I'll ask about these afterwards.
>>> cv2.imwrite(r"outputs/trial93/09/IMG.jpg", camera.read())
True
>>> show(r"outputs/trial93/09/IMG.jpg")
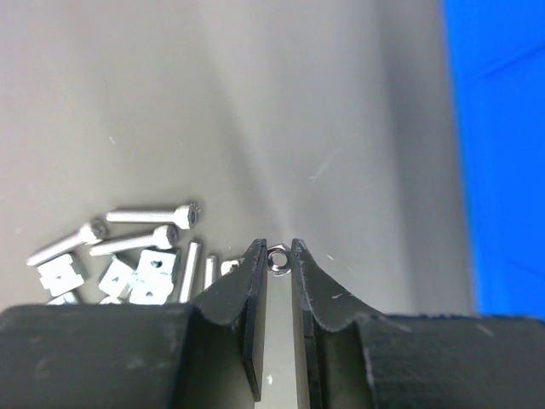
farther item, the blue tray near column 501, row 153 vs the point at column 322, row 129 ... The point at column 322, row 129
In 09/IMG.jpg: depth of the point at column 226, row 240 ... 183 mm
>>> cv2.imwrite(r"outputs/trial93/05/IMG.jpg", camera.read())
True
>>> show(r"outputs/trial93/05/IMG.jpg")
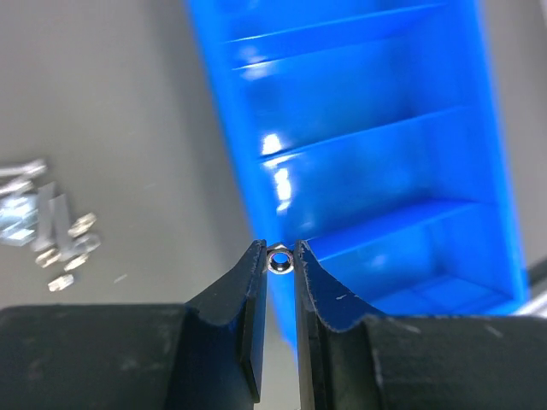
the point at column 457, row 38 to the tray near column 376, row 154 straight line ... 111 mm
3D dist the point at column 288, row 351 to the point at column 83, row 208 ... 222 mm
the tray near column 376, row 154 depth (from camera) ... 317 mm
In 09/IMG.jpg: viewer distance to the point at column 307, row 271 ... 103 mm
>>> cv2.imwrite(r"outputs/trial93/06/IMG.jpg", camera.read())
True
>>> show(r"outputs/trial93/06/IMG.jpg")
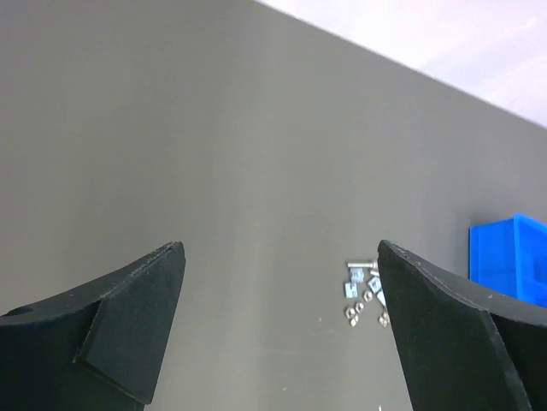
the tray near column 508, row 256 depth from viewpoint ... 501 mm
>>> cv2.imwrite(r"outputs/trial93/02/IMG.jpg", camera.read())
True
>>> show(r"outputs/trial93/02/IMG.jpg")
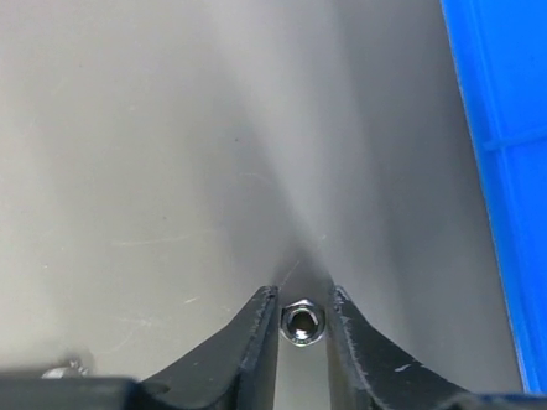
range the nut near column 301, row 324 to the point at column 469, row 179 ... 68 mm
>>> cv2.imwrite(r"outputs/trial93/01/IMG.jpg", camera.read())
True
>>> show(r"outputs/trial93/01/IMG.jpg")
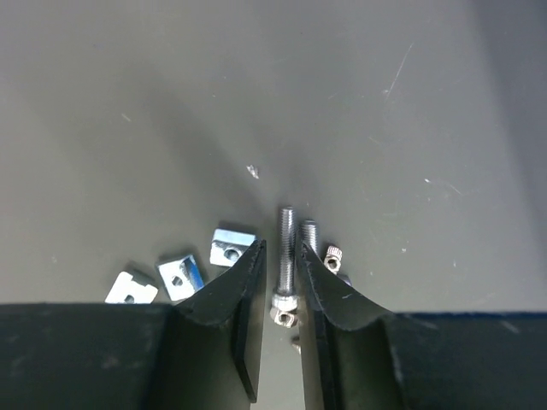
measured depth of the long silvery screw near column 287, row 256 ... 156 mm
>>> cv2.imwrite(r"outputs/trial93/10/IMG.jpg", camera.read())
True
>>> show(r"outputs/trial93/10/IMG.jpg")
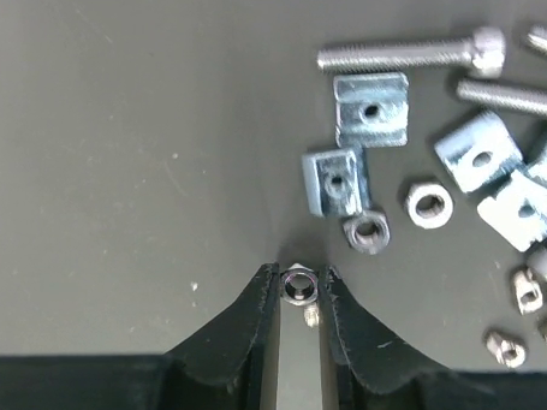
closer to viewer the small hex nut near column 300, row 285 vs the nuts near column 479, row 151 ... The nuts
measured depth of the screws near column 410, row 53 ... 124 mm
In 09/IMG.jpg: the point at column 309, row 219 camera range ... 178 mm
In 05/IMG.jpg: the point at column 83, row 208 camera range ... 263 mm
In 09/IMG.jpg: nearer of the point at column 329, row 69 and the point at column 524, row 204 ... The point at column 524, row 204
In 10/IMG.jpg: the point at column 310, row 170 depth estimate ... 138 mm
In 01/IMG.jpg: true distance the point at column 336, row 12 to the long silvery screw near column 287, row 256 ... 105 mm
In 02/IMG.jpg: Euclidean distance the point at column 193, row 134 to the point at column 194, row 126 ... 2 mm
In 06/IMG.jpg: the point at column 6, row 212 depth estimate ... 336 mm
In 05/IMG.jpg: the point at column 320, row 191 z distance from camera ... 306 mm
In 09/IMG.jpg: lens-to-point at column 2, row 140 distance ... 187 mm
